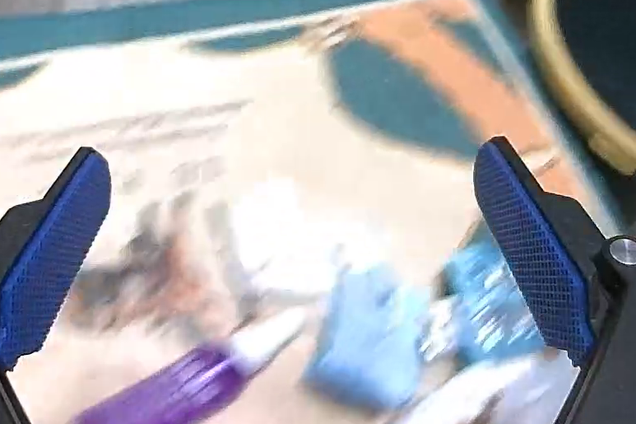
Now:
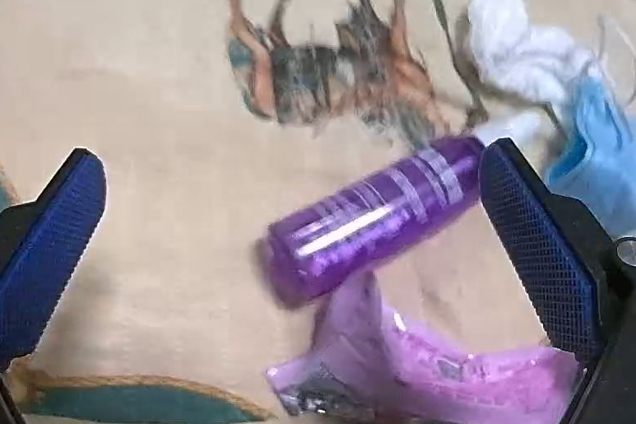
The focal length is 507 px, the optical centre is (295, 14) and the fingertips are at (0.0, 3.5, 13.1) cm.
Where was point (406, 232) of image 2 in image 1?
[189, 414]
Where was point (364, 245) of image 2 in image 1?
out of view
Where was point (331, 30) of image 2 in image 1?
[121, 251]
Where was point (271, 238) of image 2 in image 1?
[82, 423]
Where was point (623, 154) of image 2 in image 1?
[386, 340]
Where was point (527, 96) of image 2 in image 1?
[295, 294]
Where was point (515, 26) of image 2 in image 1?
[274, 236]
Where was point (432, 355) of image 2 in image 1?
out of view
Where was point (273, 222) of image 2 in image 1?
[83, 411]
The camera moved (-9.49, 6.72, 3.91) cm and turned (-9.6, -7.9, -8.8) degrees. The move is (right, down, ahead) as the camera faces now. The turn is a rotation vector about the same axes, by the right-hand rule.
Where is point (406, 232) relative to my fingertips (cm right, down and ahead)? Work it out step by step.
Same point in image 1: (189, 414)
Lens distortion: too large to triangulate
Estimated depth ≈ 16.7 cm
Right of the camera ≈ 4.0 cm
Down from the camera ≈ 7.8 cm
From the fingertips = (right, down, depth) - fingertips = (4.0, 7.8, 16.7) - (0.0, 3.5, 13.1) = (4.0, 4.3, 3.6) cm
Is that point where the fingertips would close? no
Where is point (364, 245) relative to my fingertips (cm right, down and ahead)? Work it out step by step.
Same point in image 1: out of view, so can't triangulate
Estimated depth ≈ 16.0 cm
Right of the camera ≈ 2.4 cm
Down from the camera ≈ 7.9 cm
From the fingertips = (right, down, depth) - fingertips = (2.4, 7.9, 16.0) - (0.0, 3.5, 13.1) = (2.4, 4.4, 2.9) cm
Is that point where the fingertips would close? no
